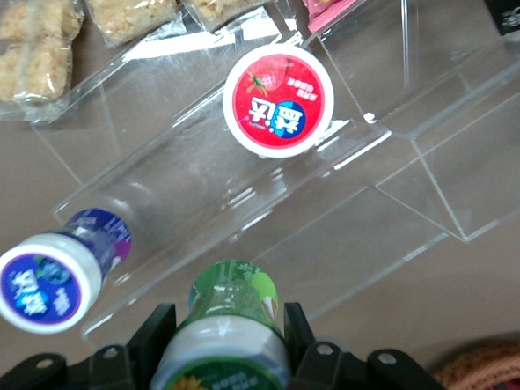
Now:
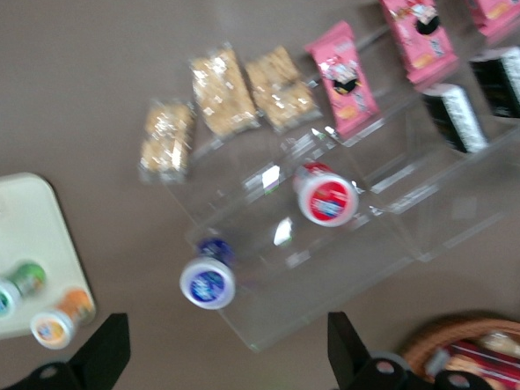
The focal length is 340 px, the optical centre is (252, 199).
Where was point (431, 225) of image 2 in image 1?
[461, 200]
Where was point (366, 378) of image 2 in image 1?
on the gripper
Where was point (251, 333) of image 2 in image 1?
hidden
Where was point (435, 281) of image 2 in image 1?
[468, 287]
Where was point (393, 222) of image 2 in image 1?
[403, 194]
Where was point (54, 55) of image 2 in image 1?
out of view
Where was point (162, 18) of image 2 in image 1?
out of view
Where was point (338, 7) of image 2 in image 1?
out of view
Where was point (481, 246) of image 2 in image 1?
out of view
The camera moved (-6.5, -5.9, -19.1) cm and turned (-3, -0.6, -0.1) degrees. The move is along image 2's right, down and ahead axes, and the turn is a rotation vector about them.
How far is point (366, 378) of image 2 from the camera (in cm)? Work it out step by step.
In image 1: it moves with the camera, so can't triangulate
Estimated depth ≈ 9.1 cm
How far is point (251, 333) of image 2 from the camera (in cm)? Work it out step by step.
In image 1: hidden, so can't triangulate
Estimated depth ≈ 59.8 cm
